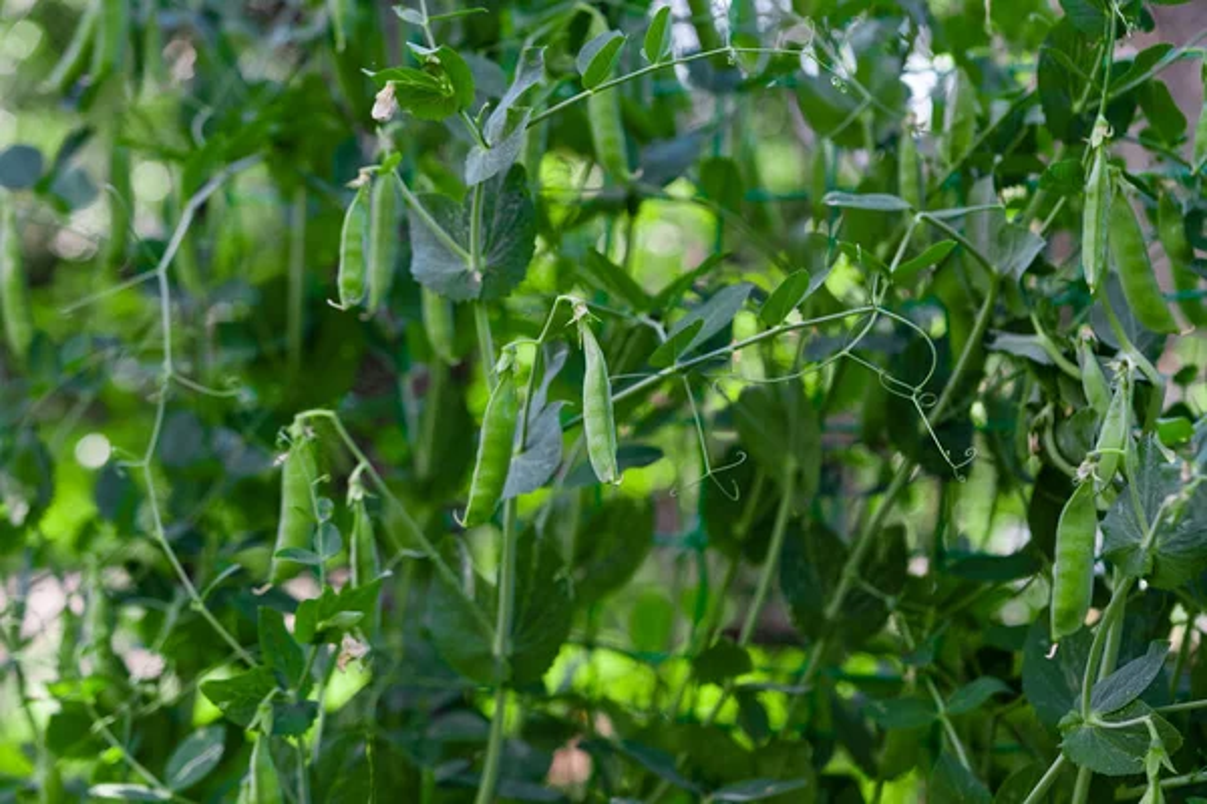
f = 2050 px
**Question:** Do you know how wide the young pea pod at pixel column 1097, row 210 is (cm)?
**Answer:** 1.1 centimetres

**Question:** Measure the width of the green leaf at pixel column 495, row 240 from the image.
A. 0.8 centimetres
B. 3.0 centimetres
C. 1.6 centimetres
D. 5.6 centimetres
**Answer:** D

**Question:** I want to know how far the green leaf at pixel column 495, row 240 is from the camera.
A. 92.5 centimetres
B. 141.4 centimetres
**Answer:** A

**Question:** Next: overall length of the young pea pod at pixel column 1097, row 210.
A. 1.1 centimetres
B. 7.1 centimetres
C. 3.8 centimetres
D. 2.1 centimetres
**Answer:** B

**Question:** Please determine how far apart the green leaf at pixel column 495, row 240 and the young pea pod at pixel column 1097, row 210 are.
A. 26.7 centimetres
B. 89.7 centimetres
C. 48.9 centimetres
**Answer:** A

